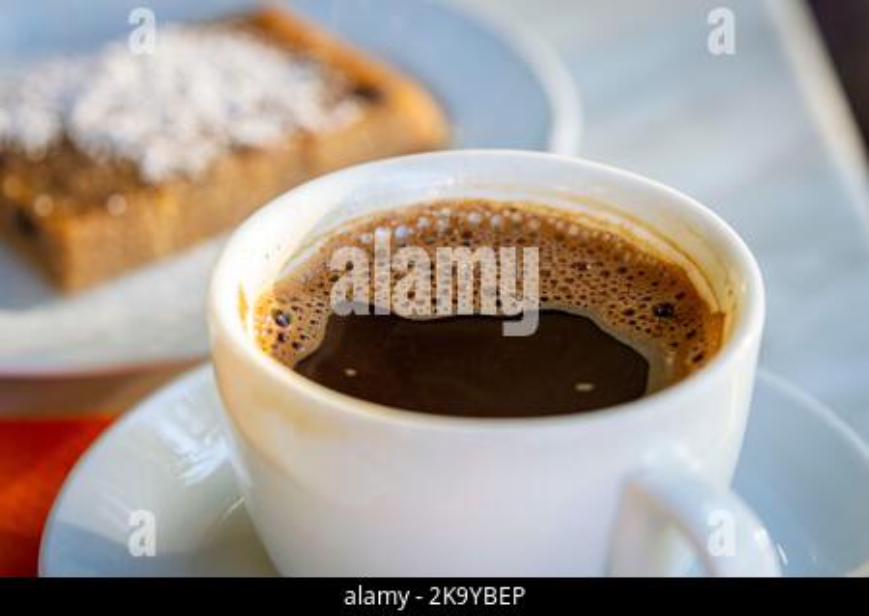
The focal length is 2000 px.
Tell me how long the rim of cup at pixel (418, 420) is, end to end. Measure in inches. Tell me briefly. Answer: Tip to tip, the rim of cup at pixel (418, 420) measures about 3.3 in.
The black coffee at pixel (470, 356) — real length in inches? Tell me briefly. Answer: At its longest, the black coffee at pixel (470, 356) measures roughly 3.0 in.
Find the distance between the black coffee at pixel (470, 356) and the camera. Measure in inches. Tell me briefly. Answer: The black coffee at pixel (470, 356) sits 12.6 in from the camera.
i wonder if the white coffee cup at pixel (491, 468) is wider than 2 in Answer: Yes.
